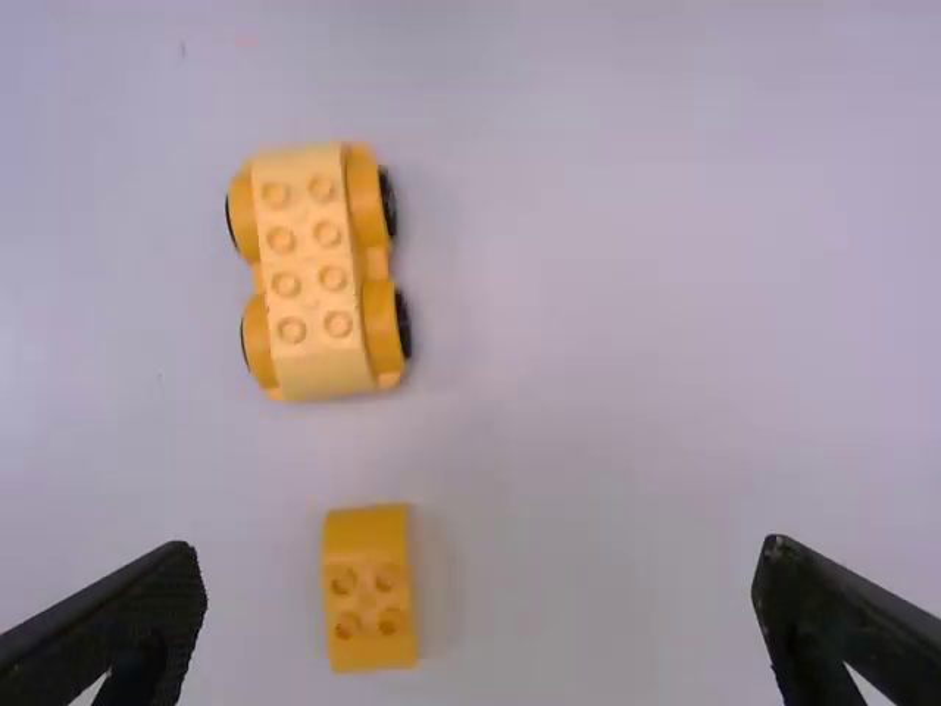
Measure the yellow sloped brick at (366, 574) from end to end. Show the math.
Actual size ≈ 5.8 cm
Edge pixels: (362, 508), (374, 669)
Size in the image = √((374 − 362)² + (669 − 508)²) = 161 px
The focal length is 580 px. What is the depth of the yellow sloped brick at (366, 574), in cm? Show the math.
Distance from the camera = focal length × actual size / size in the image = 580 × 5.8 / 161 = 20.9 cm
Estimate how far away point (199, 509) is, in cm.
23.2
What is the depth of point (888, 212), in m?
0.249
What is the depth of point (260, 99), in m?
0.244
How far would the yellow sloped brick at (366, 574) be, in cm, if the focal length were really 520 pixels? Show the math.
Distance from the camera = focal length × actual size / size in the image = 520 × 5.8 / 161 = 18.7 cm
